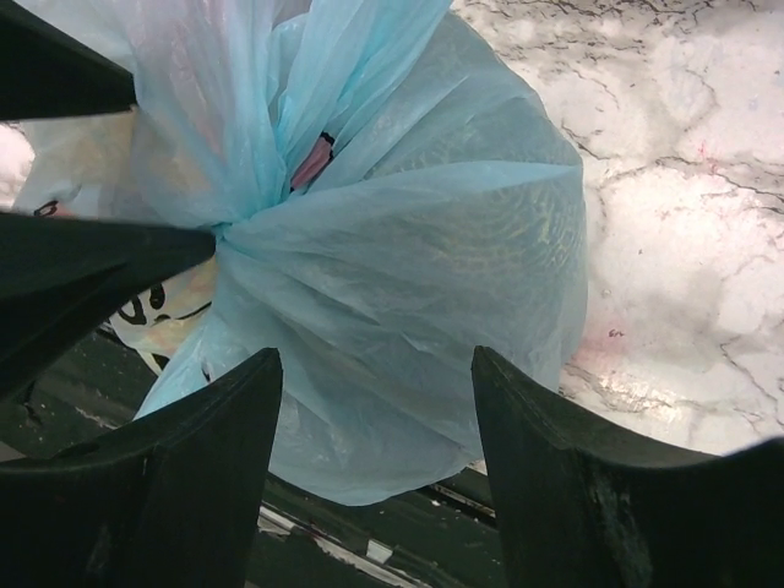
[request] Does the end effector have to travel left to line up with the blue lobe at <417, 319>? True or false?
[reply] false
